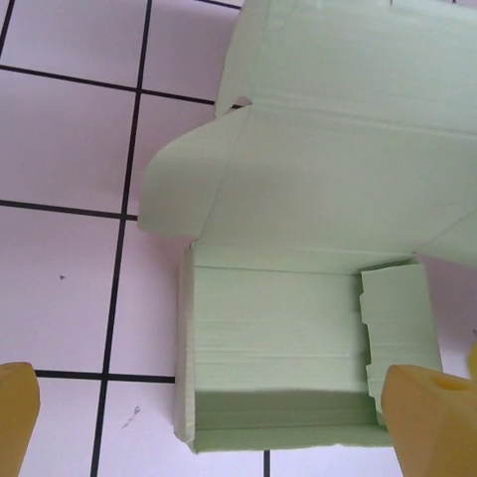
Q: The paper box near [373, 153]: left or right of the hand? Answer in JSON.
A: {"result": "right"}
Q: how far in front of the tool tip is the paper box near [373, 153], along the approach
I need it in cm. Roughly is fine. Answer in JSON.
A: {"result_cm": 8}
